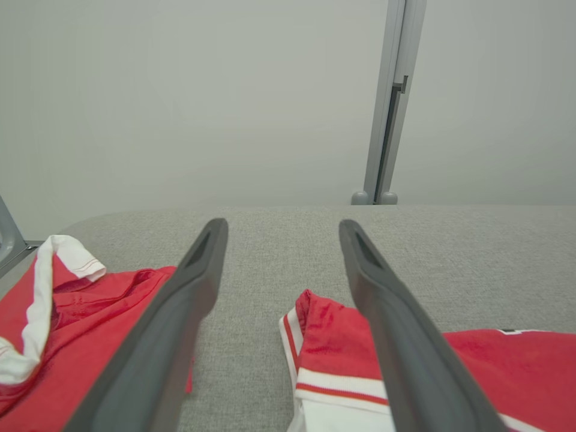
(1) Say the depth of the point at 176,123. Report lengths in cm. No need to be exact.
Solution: 65 centimetres.
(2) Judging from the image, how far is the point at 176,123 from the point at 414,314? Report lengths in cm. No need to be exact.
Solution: 68 centimetres.
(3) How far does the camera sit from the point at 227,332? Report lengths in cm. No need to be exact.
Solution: 23 centimetres.
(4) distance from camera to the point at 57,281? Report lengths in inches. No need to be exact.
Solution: 10 inches.
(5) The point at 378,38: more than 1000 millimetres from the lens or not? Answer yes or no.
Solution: No.
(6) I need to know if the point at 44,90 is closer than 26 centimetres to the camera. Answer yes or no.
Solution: No.
